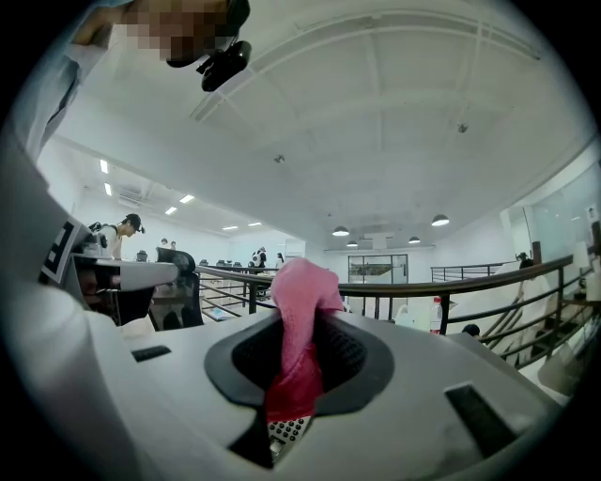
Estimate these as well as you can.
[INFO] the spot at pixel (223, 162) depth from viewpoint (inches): 93.6
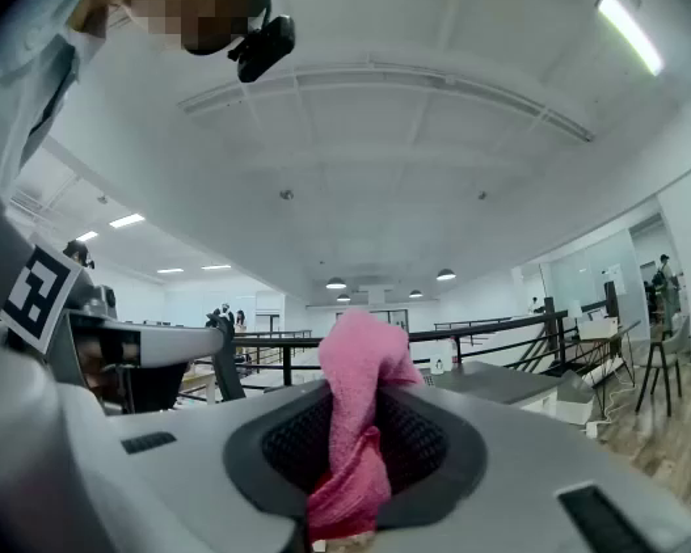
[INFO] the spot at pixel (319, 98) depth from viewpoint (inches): 72.6
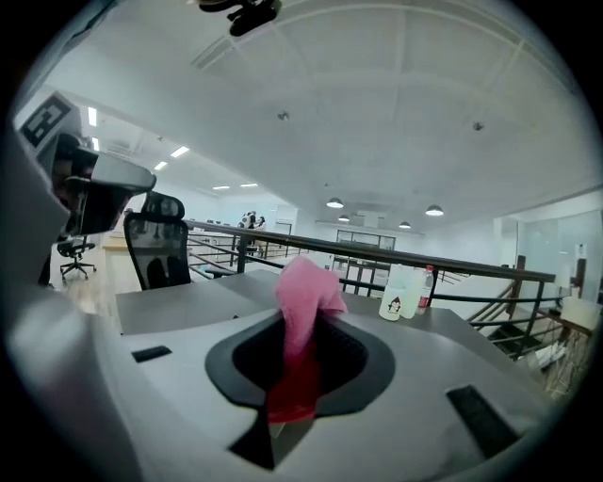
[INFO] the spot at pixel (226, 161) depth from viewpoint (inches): 92.5
